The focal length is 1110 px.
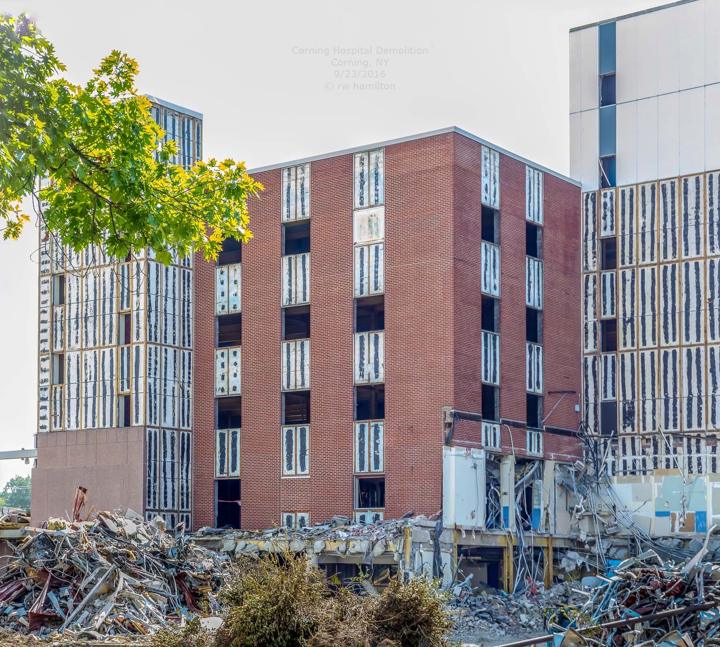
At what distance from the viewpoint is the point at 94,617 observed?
87.6 feet

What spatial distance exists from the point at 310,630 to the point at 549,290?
3034cm

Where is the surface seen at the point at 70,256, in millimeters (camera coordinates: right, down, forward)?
(-11969, -2761, 45812)

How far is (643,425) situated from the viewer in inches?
1674

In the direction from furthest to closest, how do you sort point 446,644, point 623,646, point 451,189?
point 451,189 > point 623,646 > point 446,644

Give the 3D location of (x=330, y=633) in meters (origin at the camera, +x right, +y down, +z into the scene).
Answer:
(-0.39, 4.03, 14.41)

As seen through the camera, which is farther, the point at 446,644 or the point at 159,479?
the point at 159,479

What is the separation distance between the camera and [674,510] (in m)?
41.1

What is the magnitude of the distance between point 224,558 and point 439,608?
74.3 ft

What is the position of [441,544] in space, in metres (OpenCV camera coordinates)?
(2.65, 7.17, 35.88)

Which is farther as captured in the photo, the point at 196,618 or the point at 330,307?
the point at 330,307

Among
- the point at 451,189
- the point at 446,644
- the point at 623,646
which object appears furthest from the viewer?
the point at 451,189

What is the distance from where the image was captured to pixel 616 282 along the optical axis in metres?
43.8

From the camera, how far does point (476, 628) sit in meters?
33.5

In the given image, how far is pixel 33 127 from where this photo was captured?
543 inches

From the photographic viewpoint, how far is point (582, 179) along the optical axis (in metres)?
45.7

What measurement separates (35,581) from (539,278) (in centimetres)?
2235

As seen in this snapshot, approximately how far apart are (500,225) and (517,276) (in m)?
2.07

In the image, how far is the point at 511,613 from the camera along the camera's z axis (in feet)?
116

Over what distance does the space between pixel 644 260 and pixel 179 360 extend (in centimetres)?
1860

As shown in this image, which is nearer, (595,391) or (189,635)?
(189,635)

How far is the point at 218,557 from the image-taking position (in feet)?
115

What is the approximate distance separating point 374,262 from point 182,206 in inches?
942
